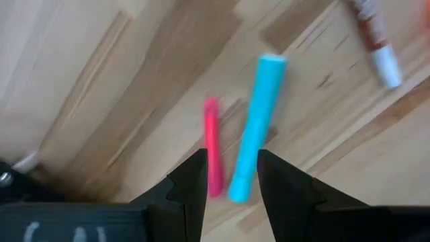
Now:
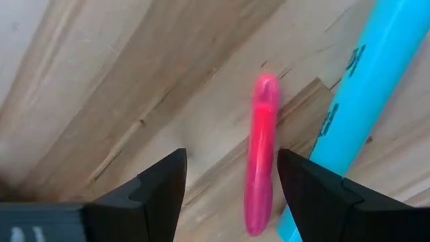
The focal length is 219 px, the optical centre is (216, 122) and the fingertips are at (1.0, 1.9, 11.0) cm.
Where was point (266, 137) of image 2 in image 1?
[214, 135]
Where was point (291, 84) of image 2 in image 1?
[225, 102]
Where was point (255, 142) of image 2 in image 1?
[208, 138]
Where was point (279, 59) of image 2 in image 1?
[216, 89]
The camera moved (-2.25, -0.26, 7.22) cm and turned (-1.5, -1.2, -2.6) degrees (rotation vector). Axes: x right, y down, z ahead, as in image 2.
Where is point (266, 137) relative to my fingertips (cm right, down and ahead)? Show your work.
In image 1: (214, 135)
Lens distortion: small
With the camera's turn undone = (214, 135) rotated by (1.5, 1.2, 2.6) degrees = (218, 129)
Shift in x = 218 − 266 = -48 px
Pixels from centre = 218 − 216 = 2 px
Depth = (focal length × move right − pixels from centre × move ahead) ÷ shift = (219 × (-2.25) − 2 × 7.22) ÷ (-48) = (-492.75 − 14.44) ÷ (-48) = -507.19 ÷ (-48) = 10.6 cm
Right of the camera = (x − centre x) × depth ÷ focal length = (266 − 216) × 10.6 ÷ 219 = 2.4 cm
Down from the camera = (y − centre y) × depth ÷ focal length = (137 − 122) × 10.6 ÷ 219 = 0.7 cm
From the fingertips = (right, down, depth) − fingertips = (2.4, 0.7, 10.6) − (1.0, 1.9, 11.0) = (1.4, -1.2, -0.4) cm
Between the fingers? maybe
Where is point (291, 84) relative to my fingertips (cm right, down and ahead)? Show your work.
In image 1: (225, 102)
Lens distortion: small
With the camera's turn undone = (225, 102) rotated by (1.5, 1.2, 2.6) degrees = (231, 97)
Shift in x = 231 − 291 = -60 px
Pixels from centre = 231 − 216 = 15 px
Depth = (focal length × move right − pixels from centre × move ahead) ÷ shift = (219 × (-2.25) − 15 × 7.22) ÷ (-60) = (-492.75 − 108.3) ÷ (-60) = -601.05 ÷ (-60) = 10.0 cm
Right of the camera = (x − centre x) × depth ÷ focal length = (291 − 216) × 10.0 ÷ 219 = 3.4 cm
Down from the camera = (y − centre y) × depth ÷ focal length = (84 − 122) × 10.0 ÷ 219 = -1.7 cm
From the fingertips = (right, down, depth) − fingertips = (3.4, -1.7, 10.0) − (1.0, 1.9, 11.0) = (2.4, -3.6, -1.0) cm
Between the fingers? no
